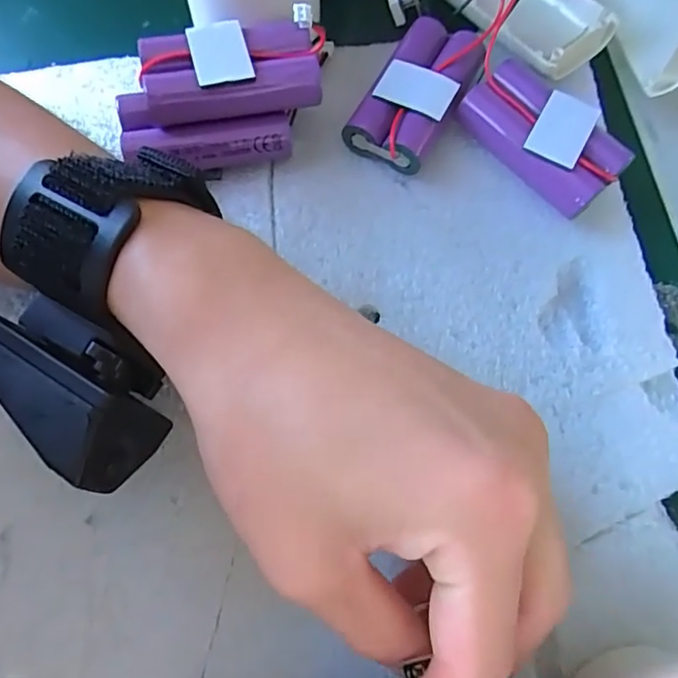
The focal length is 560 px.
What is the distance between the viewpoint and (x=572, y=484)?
0.193 meters

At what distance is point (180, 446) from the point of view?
194mm

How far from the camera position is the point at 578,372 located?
0.682ft

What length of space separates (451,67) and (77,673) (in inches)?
10.07

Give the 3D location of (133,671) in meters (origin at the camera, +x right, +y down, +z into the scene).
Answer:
(-0.063, 0.102, 0.173)

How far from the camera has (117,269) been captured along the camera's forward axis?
141 millimetres

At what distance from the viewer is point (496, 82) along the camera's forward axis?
22.9 centimetres

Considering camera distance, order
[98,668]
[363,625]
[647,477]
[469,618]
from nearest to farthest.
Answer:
1. [469,618]
2. [363,625]
3. [98,668]
4. [647,477]

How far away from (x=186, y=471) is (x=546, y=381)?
0.437 feet

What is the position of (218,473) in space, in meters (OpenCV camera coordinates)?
(-0.028, 0.031, 0.129)

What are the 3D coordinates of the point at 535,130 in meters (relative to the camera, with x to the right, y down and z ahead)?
(0.077, -0.082, 0.219)

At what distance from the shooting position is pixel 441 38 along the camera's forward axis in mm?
246

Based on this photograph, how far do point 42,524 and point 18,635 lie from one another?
0.033 metres

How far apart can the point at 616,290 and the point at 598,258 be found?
0.015 m

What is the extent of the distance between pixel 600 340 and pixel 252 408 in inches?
5.83

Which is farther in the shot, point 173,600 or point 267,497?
point 173,600

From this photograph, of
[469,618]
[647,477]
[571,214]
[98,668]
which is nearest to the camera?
[469,618]

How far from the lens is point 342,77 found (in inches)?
10.00

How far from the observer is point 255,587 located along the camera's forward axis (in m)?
0.183

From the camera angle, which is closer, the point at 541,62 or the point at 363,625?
the point at 363,625

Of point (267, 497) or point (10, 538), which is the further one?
point (10, 538)

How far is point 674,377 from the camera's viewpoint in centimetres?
21.0

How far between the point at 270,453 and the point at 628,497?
0.447 ft
